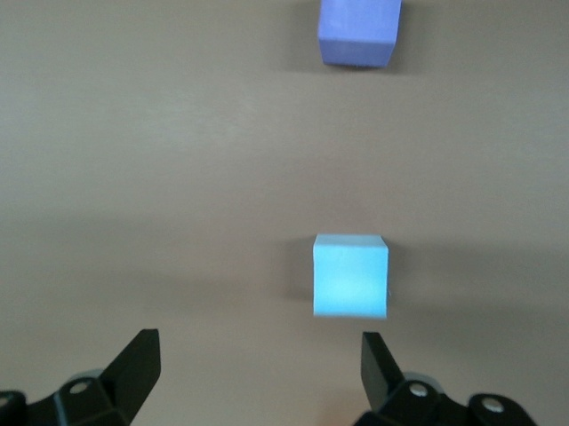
Which way should you move, and how far in each direction, so you point directly at the purple block near (359,31) (mm)? Return JSON. Use signs: + is right and up. -> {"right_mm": 67, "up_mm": 186}
Is the blue block near (350,275) within 26 mm of the gripper's line of approach? Return JSON. -> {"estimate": false}
what's the forward distance to the blue block near (350,275) from the fingertips along the gripper's axis
Measure in mm. Return JSON. -> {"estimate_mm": 120}
